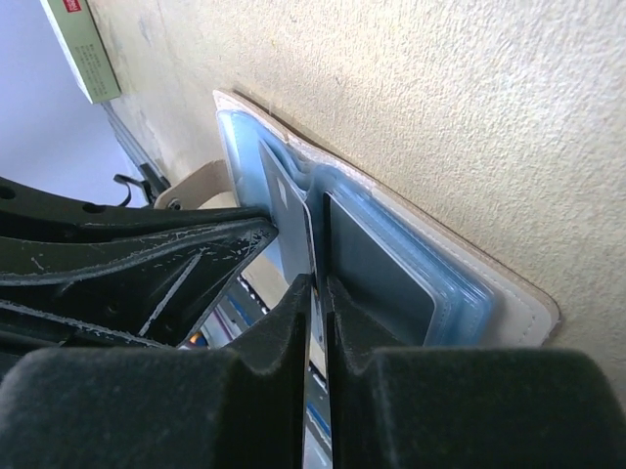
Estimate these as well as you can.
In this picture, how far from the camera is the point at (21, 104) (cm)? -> about 53.8 cm
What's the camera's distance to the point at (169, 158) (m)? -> about 0.375 m
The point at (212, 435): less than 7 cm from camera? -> yes
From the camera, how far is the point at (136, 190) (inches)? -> about 20.1 in
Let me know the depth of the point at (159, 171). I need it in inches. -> about 18.1 in
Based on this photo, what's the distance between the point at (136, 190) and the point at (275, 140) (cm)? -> about 42.5 cm
